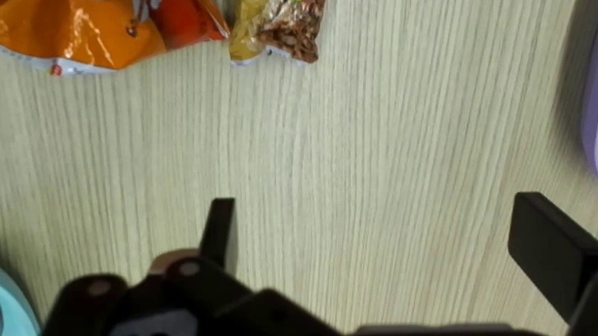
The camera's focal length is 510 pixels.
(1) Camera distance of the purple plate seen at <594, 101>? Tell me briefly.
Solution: It's roughly 296 mm from the lens.
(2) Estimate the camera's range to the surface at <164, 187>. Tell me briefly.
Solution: It's about 283 mm away.
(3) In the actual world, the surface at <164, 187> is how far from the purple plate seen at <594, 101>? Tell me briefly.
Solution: Close to 246 mm.
